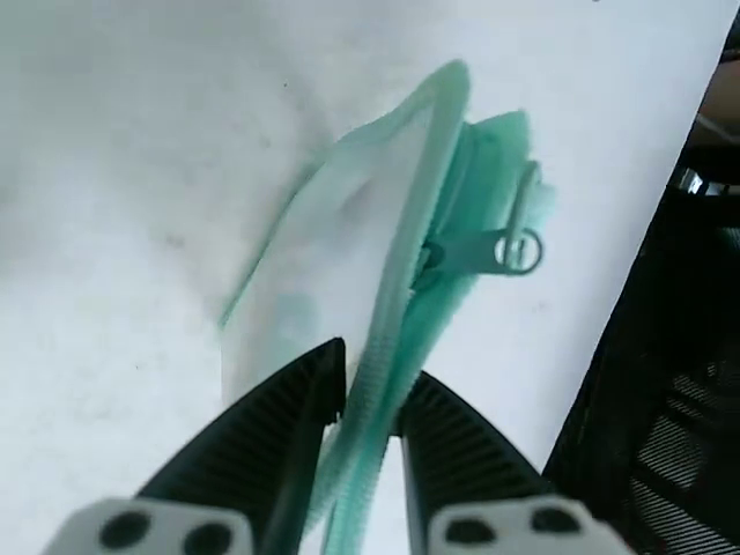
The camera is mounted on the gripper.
How far are the white counter at [116, 115] and the spot at pixel [546, 253] from each other (cm)? -> roughly 33.6 cm
Estimate the camera's range to the white counter at [116, 115]. Answer in cm. -> roughly 24.0 cm
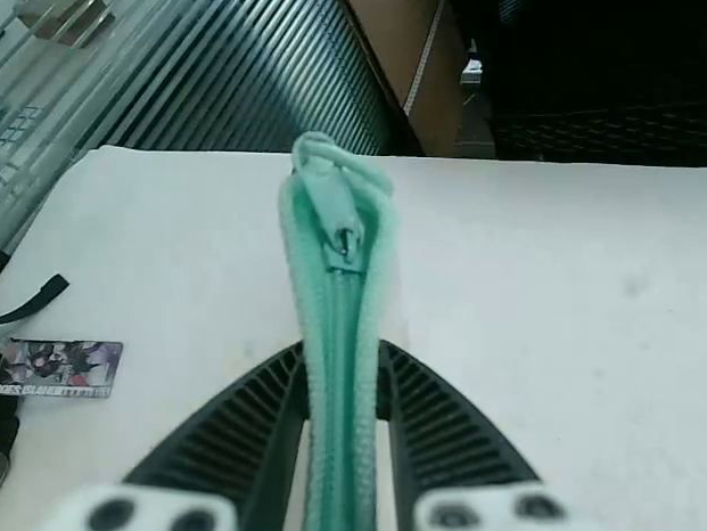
How far are the spot at pixel [681, 505] and the black strap at [42, 296] from each other (cm)? -> roughly 58.1 cm
Estimate the camera's range to the black strap at [42, 296]. Answer in cm. -> roughly 54.8 cm
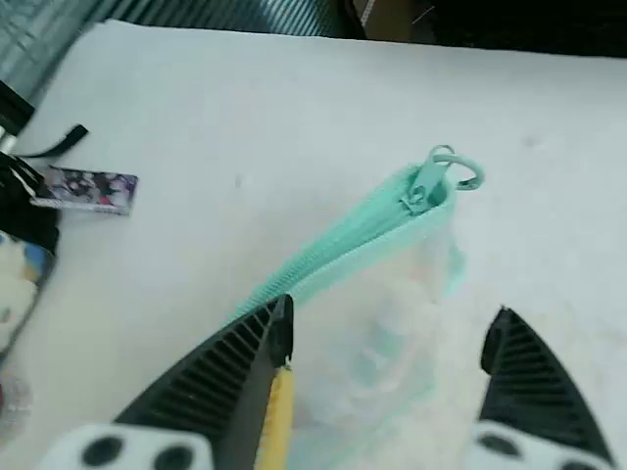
How far are the spot at pixel [551, 232] and the small printed card at [86, 187] from each other (cm)? -> roughly 47.3 cm
Estimate the camera's range to the spot at pixel [437, 366]. Answer in cm. -> roughly 33.5 cm
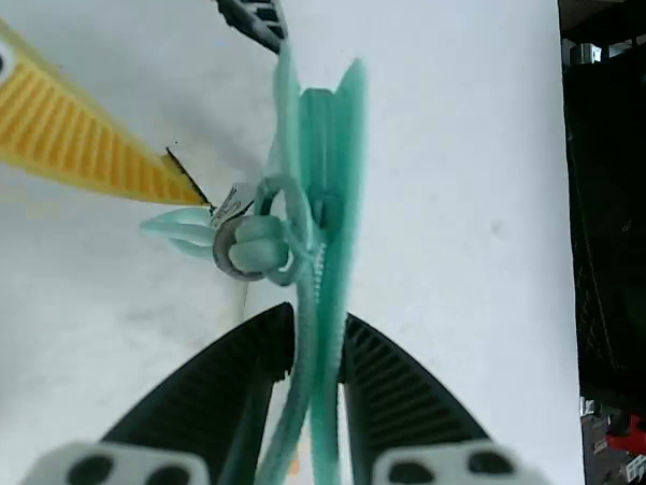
How far are the spot at pixel [108, 243] and the spot at pixel [266, 351] from each other (cm)? -> roughly 19.0 cm
Estimate the camera's range to the spot at pixel [108, 243]. Answer in cm. -> roughly 27.0 cm
